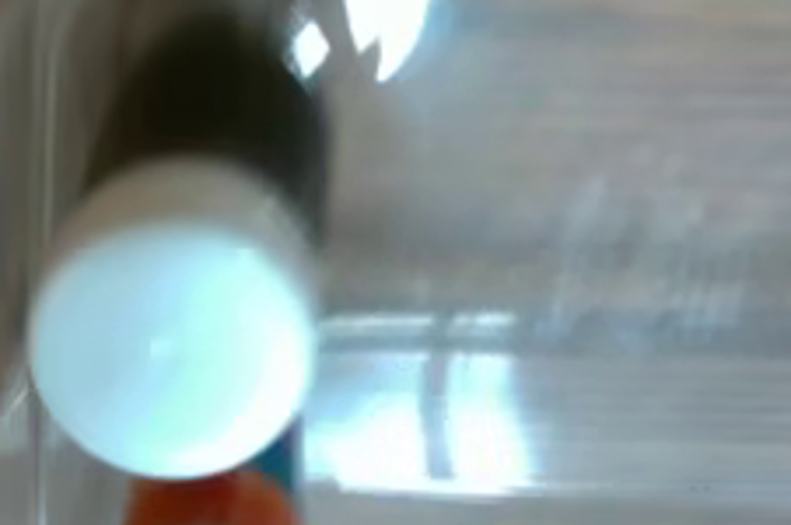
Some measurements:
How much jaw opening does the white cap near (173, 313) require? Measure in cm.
I'd estimate 2.8 cm.
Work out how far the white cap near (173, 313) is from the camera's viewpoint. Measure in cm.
11.1 cm, roughly.
